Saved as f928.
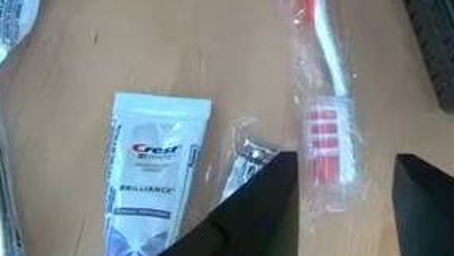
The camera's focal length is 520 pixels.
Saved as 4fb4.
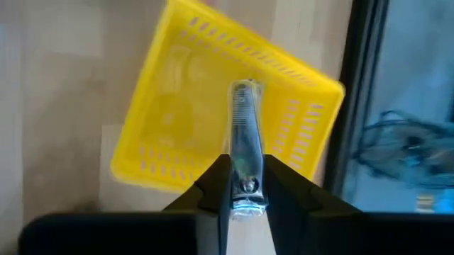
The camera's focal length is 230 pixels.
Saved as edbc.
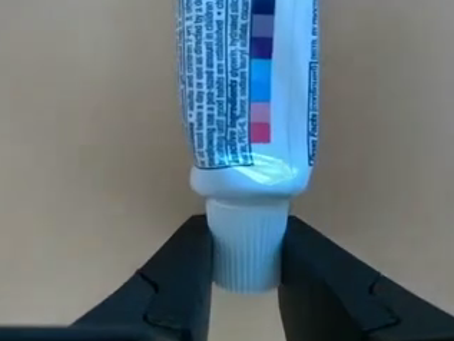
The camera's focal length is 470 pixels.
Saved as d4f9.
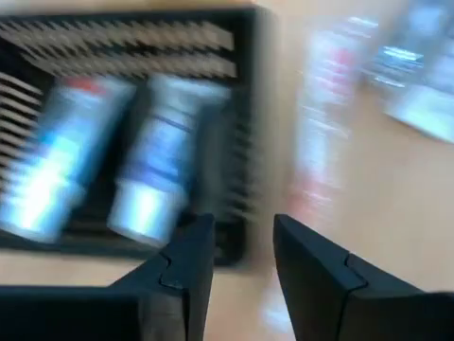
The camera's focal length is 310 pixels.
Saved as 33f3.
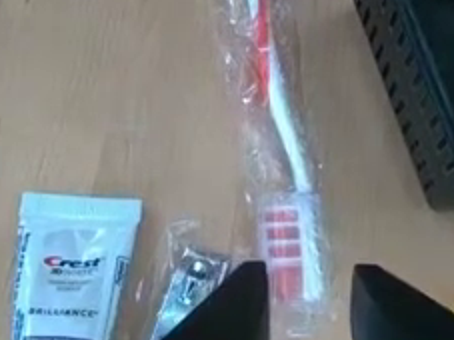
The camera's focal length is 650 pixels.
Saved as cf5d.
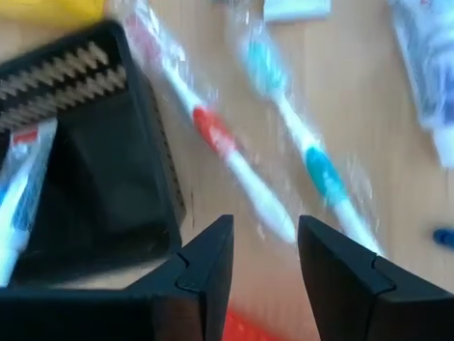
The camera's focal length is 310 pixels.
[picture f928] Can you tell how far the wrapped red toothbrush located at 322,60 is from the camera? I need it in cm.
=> 21.5
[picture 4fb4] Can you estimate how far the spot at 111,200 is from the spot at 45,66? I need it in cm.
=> 10.9
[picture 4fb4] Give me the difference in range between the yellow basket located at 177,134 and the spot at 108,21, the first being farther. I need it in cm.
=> 3.1
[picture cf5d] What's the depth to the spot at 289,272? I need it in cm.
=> 17.8
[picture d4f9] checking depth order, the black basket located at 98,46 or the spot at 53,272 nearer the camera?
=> black basket located at 98,46
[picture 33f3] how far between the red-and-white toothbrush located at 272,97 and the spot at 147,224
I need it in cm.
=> 6.1
